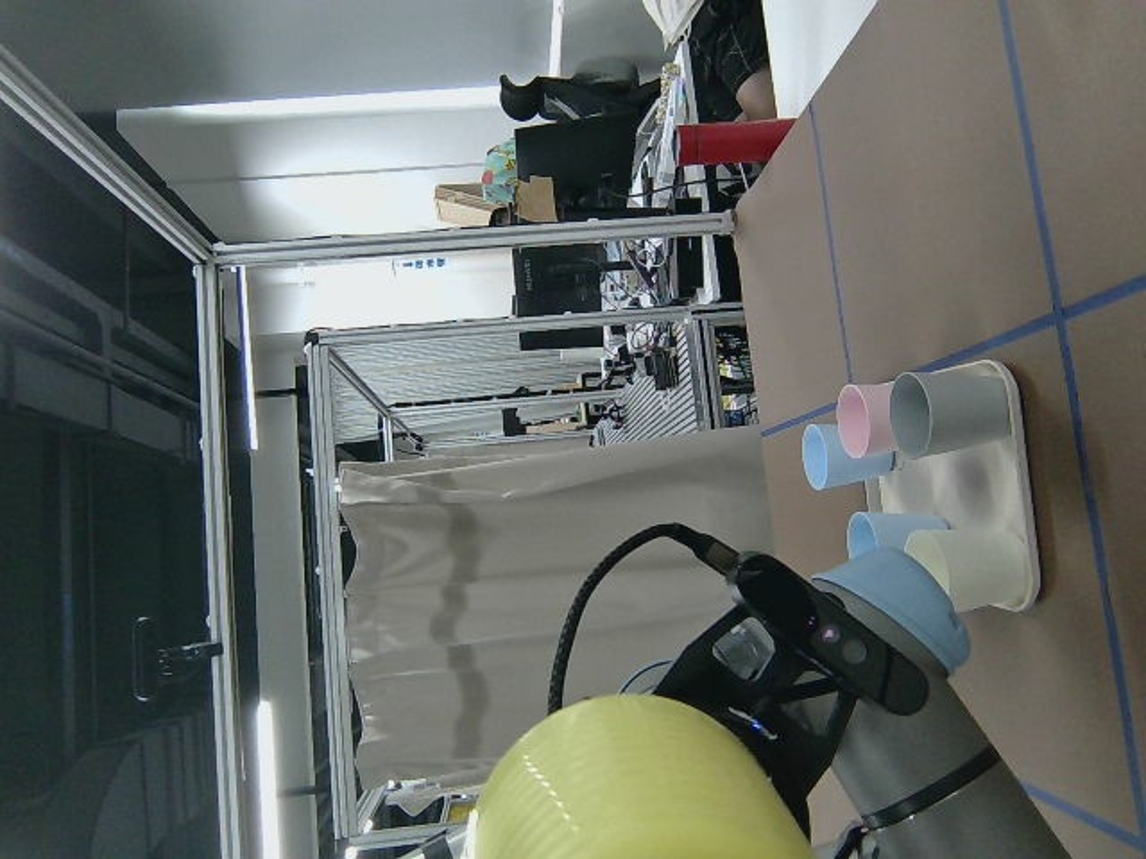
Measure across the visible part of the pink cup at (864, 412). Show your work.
Physical size ≈ 6.9 cm
Edges: (864, 386), (866, 456)
Size in pixels = √((866 − 864)² + (456 − 386)²) = 70 px
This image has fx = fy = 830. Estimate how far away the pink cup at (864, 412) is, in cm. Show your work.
Distance = focal length × physical size / size in pixels = 830 × 6.9 / 70 = 81.8 cm
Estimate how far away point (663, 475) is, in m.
1.961
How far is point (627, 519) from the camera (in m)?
1.961
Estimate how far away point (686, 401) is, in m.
2.151
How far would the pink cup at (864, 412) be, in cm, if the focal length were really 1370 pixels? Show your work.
Distance = focal length × physical size / size in pixels = 1370 × 6.9 / 70 = 135.0 cm
